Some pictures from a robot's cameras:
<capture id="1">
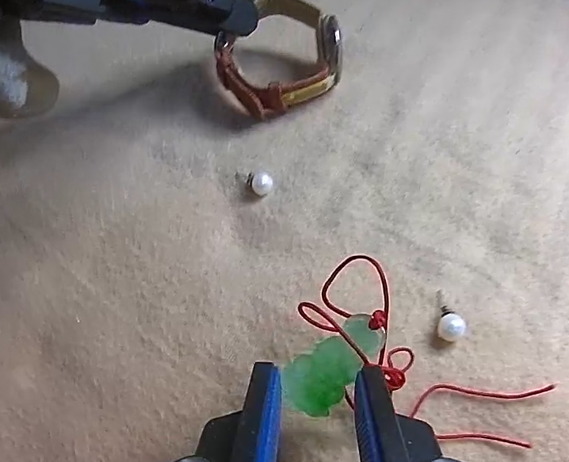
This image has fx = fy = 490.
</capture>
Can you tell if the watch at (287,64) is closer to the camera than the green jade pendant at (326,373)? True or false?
false
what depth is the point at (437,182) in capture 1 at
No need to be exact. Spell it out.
one hundred eighty-seven millimetres
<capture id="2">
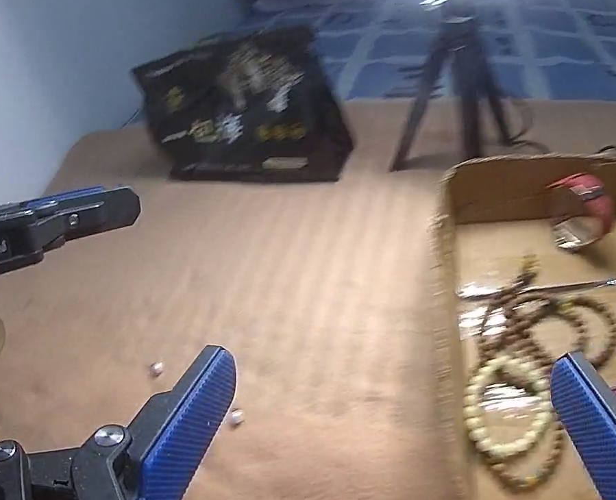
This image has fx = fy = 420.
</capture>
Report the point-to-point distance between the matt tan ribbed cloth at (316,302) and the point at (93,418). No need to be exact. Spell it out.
two hundred twenty-seven millimetres
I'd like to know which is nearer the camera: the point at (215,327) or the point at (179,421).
the point at (179,421)
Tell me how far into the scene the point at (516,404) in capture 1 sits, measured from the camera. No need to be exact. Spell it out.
one hundred thirty-six millimetres
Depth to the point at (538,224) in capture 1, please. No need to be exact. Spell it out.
one hundred seventy millimetres
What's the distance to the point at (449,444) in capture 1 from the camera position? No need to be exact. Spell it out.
one hundred thirty-three millimetres
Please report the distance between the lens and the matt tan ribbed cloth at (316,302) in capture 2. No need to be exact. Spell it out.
three hundred thirty-eight millimetres
